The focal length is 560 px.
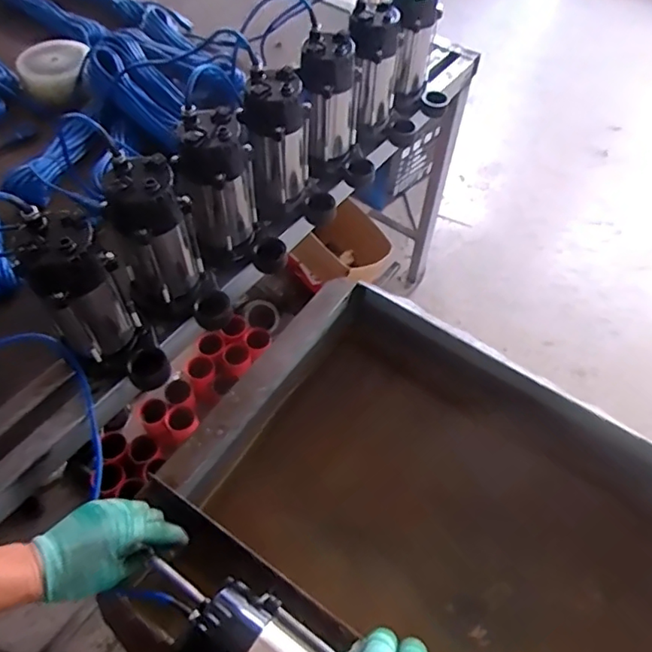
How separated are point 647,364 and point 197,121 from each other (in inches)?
65.84

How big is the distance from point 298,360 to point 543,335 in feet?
4.23

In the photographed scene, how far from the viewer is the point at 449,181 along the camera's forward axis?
2.01m

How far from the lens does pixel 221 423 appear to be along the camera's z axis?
74.5 centimetres

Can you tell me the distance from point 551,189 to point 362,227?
80.6 centimetres

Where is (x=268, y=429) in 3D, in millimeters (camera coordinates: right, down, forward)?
(-100, 182, 979)

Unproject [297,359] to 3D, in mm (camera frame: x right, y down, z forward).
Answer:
(-43, 51, 841)

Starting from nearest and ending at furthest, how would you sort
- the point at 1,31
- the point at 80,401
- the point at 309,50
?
the point at 80,401 < the point at 309,50 < the point at 1,31

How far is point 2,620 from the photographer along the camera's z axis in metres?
1.23

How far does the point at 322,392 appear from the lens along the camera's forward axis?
98.7 cm

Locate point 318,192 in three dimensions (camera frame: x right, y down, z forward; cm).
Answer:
(-1.3, -22.9, 94.4)

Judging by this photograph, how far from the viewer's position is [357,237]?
187.5 centimetres

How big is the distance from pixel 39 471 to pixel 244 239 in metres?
0.43

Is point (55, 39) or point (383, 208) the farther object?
point (383, 208)

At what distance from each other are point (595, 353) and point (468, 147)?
35.25 inches

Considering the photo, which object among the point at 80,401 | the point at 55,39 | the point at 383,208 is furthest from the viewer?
the point at 383,208

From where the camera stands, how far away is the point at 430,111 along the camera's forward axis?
3.721ft

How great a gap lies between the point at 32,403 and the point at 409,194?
5.283 ft

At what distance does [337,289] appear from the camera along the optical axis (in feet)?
2.91

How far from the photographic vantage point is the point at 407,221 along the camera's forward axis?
2.04m

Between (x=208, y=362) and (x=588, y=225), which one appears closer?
(x=208, y=362)

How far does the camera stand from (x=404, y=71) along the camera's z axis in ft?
3.50

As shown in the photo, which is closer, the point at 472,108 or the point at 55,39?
the point at 55,39
